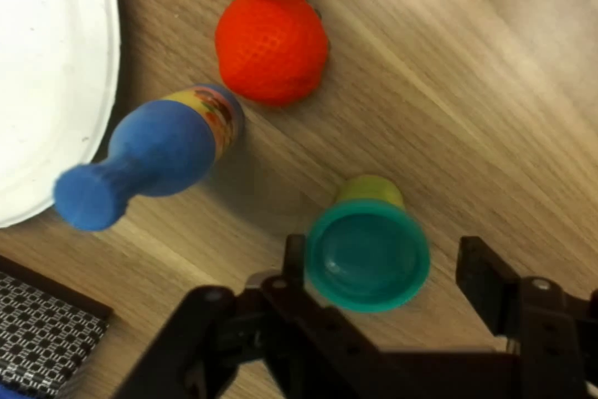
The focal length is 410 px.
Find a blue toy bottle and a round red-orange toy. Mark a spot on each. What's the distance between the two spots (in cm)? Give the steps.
Blue toy bottle: pixel (175, 134), depth ≈ 13.1 cm
Round red-orange toy: pixel (271, 36), depth ≈ 14.6 cm
Offset in the image plane ≈ 4.8 cm
Depth offset = 14.6 - 13.1 = 1.5 cm
Straight-line distance = √(offset in the image plane² + depth offset²) = √(4.8² + 1.5²) = 5.0 cm
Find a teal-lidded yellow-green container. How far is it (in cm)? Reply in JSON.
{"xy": [367, 255], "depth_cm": 16.8}
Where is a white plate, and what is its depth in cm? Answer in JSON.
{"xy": [35, 46], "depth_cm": 19.1}
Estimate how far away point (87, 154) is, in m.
0.19
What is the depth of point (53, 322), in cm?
22.1
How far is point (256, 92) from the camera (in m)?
0.16
